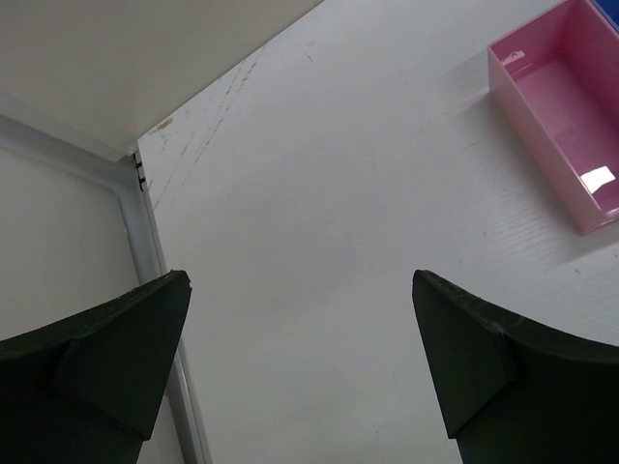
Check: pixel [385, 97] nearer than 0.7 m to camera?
yes
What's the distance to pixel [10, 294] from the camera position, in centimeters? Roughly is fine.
around 41 cm
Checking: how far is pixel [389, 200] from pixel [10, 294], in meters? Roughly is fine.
around 0.43 m
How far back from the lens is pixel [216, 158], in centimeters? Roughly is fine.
around 51 cm
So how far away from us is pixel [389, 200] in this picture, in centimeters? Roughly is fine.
around 40 cm
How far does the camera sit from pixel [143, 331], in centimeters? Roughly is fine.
around 11 cm
